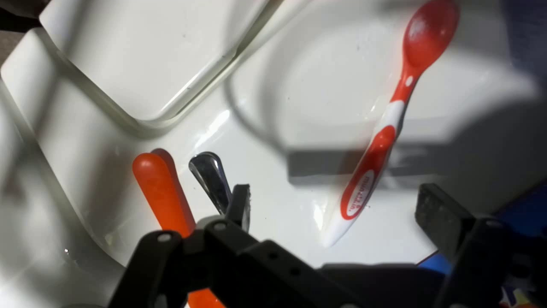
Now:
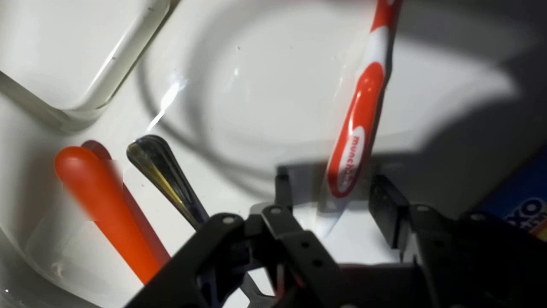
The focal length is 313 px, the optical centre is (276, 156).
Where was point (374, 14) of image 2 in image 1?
[393, 89]
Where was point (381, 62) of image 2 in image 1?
[394, 125]
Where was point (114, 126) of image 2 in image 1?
[180, 140]
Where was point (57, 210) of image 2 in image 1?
[121, 196]
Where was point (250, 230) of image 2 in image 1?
on the gripper
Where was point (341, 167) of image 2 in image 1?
[351, 196]
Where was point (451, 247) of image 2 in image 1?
on the gripper
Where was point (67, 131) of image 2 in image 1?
[142, 137]
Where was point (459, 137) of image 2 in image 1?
[446, 185]
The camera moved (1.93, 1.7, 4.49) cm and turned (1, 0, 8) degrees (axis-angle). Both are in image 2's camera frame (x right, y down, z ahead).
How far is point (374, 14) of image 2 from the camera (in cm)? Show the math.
Same point in image 1: (393, 89)
Lens distortion: small
Corrected for the turn = (393, 89) rotated by (-1, 0, -8) degrees = (382, 79)
Parallax in y = 79 - 14 = 65 px
Pixels from centre = 79 - 156 = -77 px
Depth = (focal length * move down - pixels from centre * move ahead) / parallax = (313 * 1.7 - (-77) * 4.49) / 65 = (532.1 - (-345.73)) / 65 = 877.83 / 65 = 13.5 cm
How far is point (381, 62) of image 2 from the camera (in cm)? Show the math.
Same point in image 1: (394, 125)
Lens distortion: small
Corrected for the turn = (394, 125) rotated by (-1, 0, -8) degrees = (389, 114)
Parallax in y = 114 - 62 = 52 px
Pixels from centre = 114 - 156 = -42 px
Depth = (focal length * move down - pixels from centre * move ahead) / parallax = (313 * 1.7 - (-42) * 4.49) / 52 = (532.1 - (-188.58)) / 52 = 720.68 / 52 = 13.9 cm
